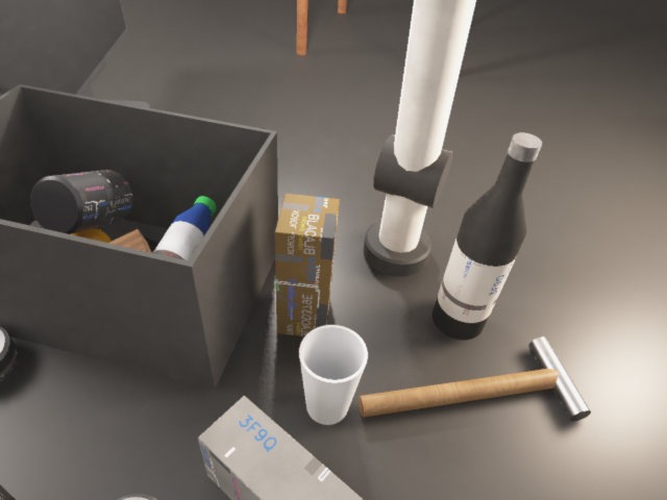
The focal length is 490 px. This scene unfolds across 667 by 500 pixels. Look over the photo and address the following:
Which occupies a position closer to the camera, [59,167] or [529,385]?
[529,385]

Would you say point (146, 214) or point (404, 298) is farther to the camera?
point (146, 214)

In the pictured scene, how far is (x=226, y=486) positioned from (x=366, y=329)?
0.920ft

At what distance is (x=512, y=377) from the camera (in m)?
0.625

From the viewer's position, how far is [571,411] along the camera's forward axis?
60.3 cm

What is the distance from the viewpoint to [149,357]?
0.599 m

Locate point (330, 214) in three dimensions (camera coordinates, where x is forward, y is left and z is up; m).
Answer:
(0.580, 0.003, 0.043)

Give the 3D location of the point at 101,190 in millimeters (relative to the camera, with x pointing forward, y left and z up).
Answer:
(629, 298, 77)

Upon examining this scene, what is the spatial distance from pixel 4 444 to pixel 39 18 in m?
0.635

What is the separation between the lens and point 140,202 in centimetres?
78.9

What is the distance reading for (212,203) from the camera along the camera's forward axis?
69.3 centimetres

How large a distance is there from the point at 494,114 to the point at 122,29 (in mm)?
896

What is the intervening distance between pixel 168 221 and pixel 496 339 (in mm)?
543

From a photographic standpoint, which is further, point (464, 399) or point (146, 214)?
point (146, 214)

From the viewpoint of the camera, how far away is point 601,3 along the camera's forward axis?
1.917m

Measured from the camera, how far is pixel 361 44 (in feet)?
4.773

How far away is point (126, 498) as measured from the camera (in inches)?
15.88
